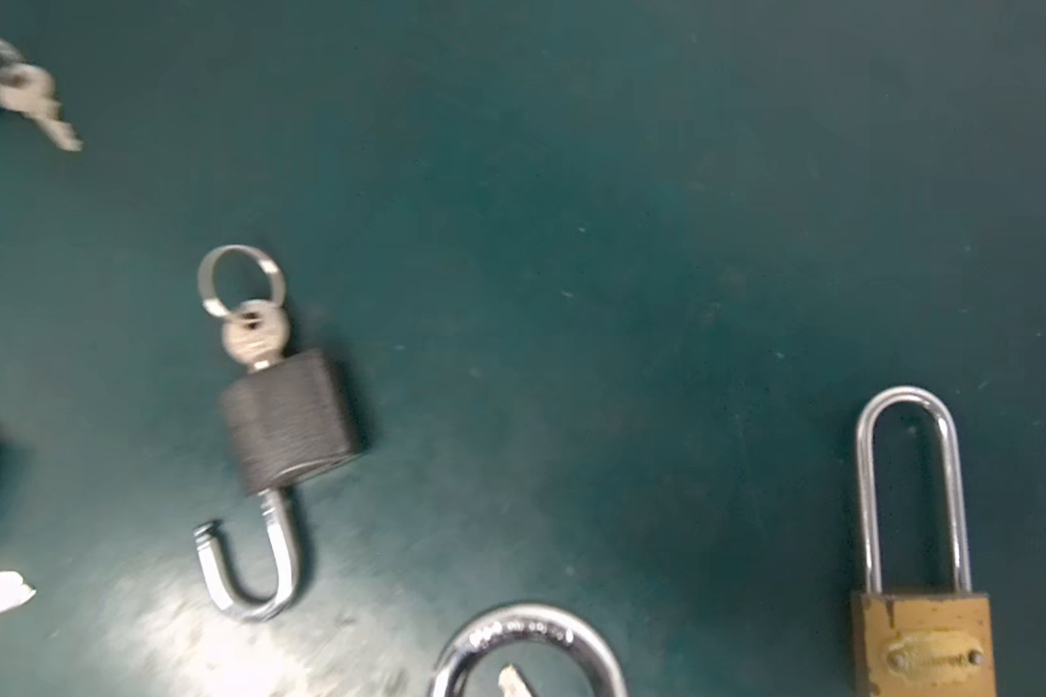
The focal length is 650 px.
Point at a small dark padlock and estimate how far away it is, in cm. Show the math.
Pixel: (283, 405)
Endpoints: (277, 613), (280, 270)
Size in pixels = √((280 − 277)² + (613 − 270)²) = 343 px
Real size ≈ 8.9 cm
Distance = focal length × real size ÷ size in pixels = 650 × 8.9 ÷ 343 = 16.9 cm
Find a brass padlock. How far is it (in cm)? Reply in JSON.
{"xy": [920, 634], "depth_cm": 15.6}
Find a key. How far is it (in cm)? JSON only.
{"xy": [26, 83], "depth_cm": 19.4}
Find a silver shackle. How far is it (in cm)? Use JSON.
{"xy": [521, 623], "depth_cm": 8.5}
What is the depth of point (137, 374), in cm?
18.7
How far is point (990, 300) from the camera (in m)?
0.171
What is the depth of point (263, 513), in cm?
18.2
